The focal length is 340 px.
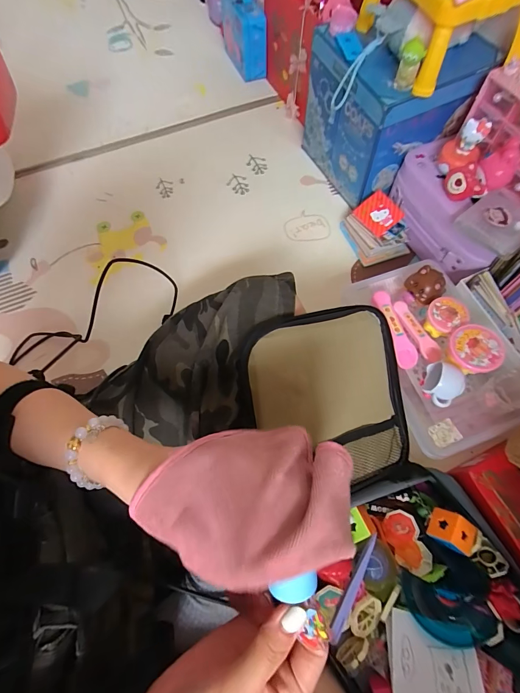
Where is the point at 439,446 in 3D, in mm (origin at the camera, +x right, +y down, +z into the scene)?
(233, 129, 437)

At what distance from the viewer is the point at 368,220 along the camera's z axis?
61.8 centimetres

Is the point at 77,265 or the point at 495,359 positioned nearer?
the point at 495,359

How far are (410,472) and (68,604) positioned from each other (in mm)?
391

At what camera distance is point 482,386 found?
46.6 centimetres

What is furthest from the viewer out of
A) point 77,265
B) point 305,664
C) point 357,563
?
point 77,265

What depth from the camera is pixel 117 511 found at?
0.346 metres

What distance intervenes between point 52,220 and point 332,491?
0.822 m

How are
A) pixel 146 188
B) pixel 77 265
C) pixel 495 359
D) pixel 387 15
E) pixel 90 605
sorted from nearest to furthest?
pixel 90 605 → pixel 495 359 → pixel 387 15 → pixel 77 265 → pixel 146 188

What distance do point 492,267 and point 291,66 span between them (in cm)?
57.6

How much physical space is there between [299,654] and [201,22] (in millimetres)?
1432

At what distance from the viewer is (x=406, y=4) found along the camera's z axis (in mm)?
470

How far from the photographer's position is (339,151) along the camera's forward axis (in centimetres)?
65.0

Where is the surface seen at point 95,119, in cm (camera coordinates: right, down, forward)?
(-44.4, -61.3, 91.4)

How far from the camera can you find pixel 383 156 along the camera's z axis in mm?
579

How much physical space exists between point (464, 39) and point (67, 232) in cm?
78.2

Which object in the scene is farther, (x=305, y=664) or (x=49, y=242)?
(x=49, y=242)

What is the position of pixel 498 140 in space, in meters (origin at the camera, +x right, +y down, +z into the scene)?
(0.371, -0.320, 0.525)

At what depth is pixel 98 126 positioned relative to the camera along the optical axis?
908 millimetres

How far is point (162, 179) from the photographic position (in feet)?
2.483

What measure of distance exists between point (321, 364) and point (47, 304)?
541 mm

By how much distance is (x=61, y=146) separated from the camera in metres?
0.900

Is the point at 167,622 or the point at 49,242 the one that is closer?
the point at 167,622
